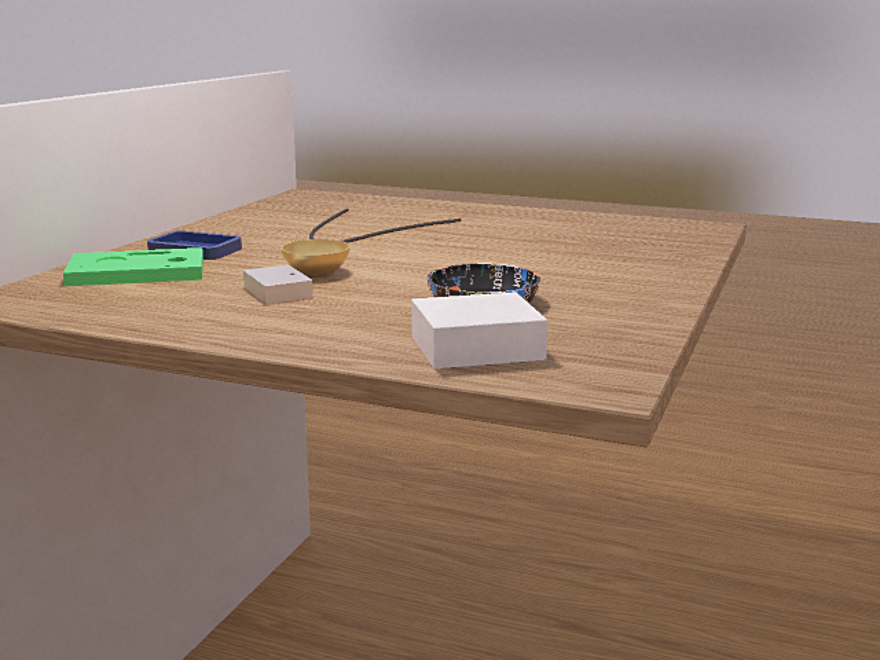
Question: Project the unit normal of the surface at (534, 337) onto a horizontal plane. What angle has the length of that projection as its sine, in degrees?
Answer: 90

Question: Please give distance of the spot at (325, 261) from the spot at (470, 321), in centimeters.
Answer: 35

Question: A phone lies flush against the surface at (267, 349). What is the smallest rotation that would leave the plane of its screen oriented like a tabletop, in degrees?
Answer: 0

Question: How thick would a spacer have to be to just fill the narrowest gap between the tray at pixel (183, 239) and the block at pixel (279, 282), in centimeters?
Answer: 16

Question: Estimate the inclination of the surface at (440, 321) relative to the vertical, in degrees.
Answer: 89

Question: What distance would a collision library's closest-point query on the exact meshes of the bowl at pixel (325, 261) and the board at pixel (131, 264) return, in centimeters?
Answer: 10

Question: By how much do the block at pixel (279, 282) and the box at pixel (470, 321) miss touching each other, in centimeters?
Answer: 19

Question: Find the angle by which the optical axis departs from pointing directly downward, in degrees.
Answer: 72

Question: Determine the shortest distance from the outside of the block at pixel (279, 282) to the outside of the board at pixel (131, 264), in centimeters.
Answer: 7

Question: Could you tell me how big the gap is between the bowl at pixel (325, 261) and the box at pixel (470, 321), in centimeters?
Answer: 25

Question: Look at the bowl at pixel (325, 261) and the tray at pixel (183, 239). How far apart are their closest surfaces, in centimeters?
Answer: 12

